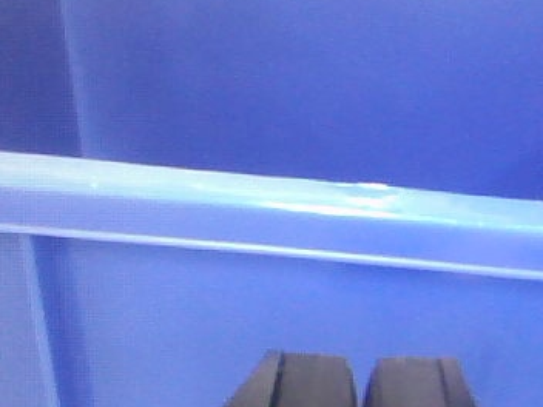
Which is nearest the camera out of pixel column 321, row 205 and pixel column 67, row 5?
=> pixel column 321, row 205
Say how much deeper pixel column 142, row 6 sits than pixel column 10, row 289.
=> about 276 mm
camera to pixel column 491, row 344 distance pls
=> about 211 mm
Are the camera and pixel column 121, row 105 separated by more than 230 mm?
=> yes
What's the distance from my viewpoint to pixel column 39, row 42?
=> about 470 mm
